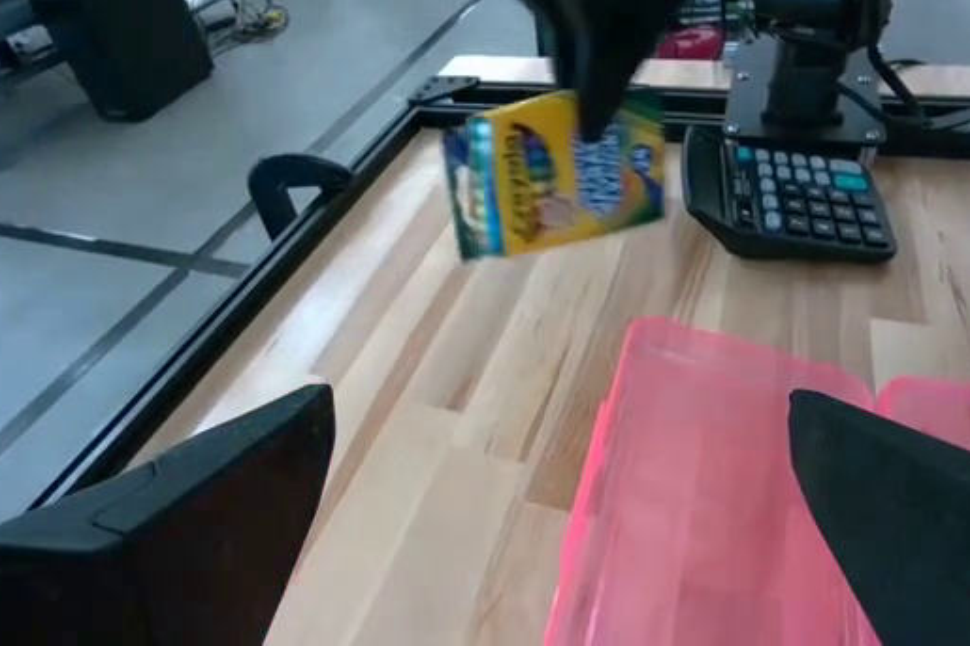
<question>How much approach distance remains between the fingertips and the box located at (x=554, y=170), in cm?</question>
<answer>Approx. 17.3 centimetres</answer>
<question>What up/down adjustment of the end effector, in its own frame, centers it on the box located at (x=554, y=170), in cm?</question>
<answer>2.3 centimetres up</answer>
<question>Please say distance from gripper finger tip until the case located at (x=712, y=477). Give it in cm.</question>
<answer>Approx. 22.2 centimetres</answer>
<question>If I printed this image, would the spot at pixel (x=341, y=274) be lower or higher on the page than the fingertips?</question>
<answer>Higher</answer>
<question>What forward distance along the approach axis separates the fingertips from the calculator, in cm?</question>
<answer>Approx. 34.4 centimetres</answer>
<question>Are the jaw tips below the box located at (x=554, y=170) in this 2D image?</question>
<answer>Yes</answer>
